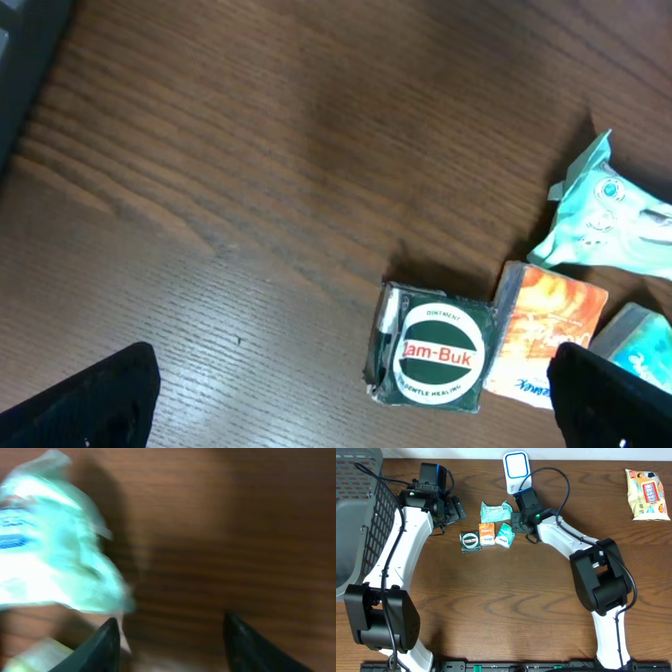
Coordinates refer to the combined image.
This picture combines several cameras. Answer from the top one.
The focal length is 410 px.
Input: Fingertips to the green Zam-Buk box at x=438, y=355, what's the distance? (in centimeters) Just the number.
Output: 13.4
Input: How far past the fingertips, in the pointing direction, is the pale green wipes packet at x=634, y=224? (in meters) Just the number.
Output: 0.119
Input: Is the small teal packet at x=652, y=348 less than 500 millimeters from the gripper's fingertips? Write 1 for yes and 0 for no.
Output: 1
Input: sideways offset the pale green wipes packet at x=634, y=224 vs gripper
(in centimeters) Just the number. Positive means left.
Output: -15.0
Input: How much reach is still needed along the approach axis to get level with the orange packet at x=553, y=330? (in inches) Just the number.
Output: 4.0
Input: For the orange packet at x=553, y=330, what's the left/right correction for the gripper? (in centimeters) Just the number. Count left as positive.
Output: -11.2
